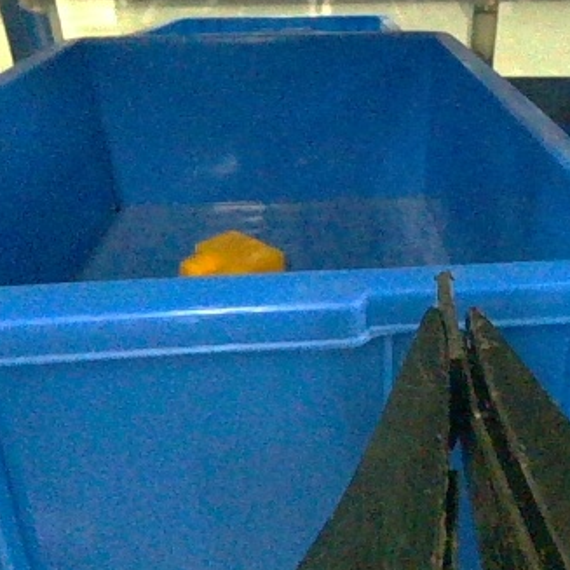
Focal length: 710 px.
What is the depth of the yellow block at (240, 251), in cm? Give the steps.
Physical size ~ 6.9 cm
Edges: (190, 254), (280, 250)
Size in pixels = sqrt((280 - 190)**2 + (254 - 250)**2) = 90 px
Depth = focal length * physical size / size in pixels = 710 * 6.9 / 90 = 54.4 cm
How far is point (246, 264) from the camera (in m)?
0.515
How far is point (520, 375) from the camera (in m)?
0.083
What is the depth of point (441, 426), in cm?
7.6
